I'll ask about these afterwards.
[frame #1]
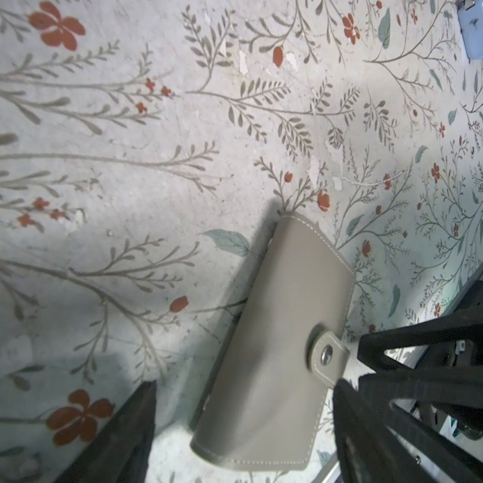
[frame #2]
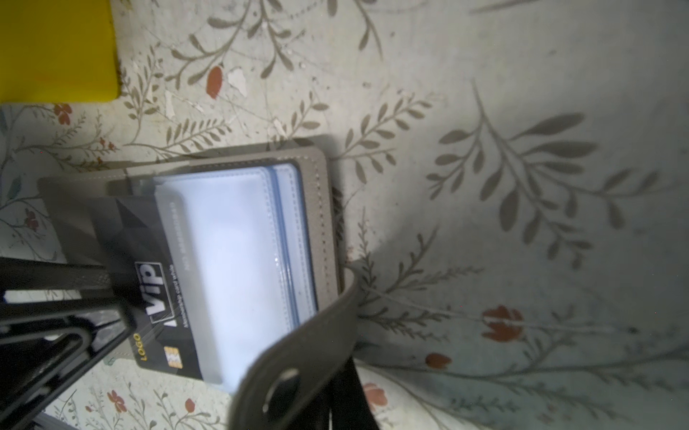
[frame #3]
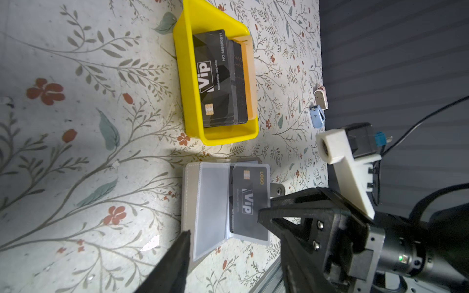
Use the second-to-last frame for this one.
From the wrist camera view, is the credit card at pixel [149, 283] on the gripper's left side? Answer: yes
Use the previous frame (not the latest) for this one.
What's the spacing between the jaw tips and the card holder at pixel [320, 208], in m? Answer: 0.052 m
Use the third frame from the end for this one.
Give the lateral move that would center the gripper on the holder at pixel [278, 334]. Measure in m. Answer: 0.017 m right
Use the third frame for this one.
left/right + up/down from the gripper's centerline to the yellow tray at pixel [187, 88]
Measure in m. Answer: 0.044 m left; 0.063 m up
